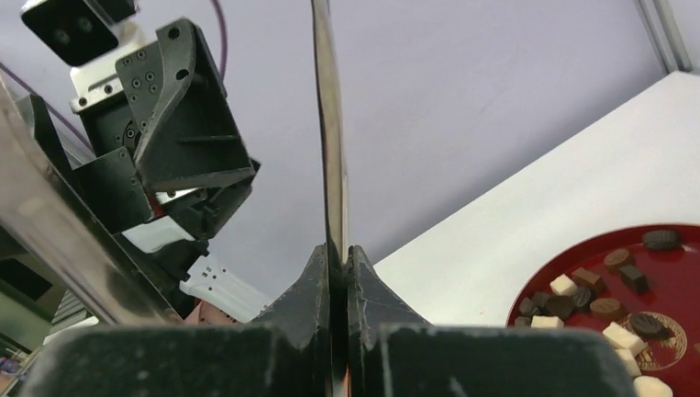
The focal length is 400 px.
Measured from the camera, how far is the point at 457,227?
802 millimetres

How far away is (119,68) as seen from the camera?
9.94 inches

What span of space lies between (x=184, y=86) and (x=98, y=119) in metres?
0.10

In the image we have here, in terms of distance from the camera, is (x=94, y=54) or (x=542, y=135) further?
(x=542, y=135)

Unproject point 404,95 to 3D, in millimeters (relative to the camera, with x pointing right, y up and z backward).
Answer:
(104, 198, -769)

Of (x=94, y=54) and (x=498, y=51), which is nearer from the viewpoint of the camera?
(x=94, y=54)

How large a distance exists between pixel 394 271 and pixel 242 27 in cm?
55.4

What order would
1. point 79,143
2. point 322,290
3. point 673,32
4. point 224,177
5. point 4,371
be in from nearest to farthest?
point 322,290
point 224,177
point 673,32
point 79,143
point 4,371

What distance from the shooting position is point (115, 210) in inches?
9.97

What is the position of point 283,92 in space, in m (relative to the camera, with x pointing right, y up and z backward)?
(-0.126, 0.202, -0.760)

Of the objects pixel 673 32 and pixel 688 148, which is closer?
pixel 688 148

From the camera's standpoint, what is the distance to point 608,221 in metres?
0.58

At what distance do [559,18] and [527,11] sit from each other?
0.06m

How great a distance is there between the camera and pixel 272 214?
0.88 meters

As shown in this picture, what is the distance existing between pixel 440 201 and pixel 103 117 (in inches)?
28.10

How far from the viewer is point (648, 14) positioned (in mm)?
697

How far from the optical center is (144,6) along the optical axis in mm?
687

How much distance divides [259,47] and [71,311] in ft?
2.40

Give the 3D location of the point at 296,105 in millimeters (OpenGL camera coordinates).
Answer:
(-103, 180, -771)

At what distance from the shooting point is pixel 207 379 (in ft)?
0.10

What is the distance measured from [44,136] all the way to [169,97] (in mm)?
103

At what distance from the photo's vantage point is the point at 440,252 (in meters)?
0.78

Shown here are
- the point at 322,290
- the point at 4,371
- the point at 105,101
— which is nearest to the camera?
the point at 322,290
